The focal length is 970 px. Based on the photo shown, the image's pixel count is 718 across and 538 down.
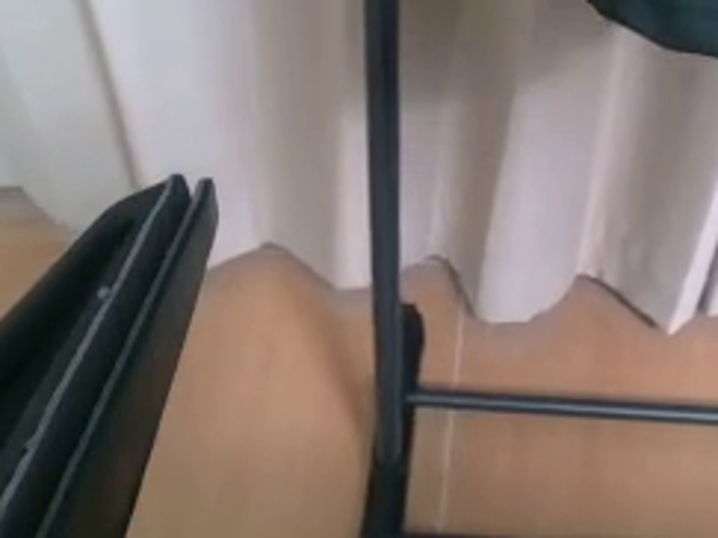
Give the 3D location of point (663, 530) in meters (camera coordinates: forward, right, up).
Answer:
(0.900, 0.289, -0.247)

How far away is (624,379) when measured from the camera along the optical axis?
102.4cm

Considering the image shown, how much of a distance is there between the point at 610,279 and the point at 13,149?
2.222ft

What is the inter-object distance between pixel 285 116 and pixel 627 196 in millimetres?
358

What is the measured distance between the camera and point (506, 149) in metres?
0.898

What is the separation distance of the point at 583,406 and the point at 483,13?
0.415 meters

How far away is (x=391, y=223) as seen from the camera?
0.728m

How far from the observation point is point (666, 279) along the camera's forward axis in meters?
0.991

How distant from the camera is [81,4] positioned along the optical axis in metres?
0.927

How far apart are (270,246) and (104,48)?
329 mm

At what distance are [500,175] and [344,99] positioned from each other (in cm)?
16.6

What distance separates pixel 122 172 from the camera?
43.13 inches

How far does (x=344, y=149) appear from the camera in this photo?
38.67 inches

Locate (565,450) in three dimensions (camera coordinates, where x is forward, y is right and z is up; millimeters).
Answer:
(968, 210, -182)

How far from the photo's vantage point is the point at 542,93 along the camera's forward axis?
0.864 metres

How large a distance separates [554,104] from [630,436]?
350 millimetres

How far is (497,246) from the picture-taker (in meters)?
0.991

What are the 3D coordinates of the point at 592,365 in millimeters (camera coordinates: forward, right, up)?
(1039, 255, -103)
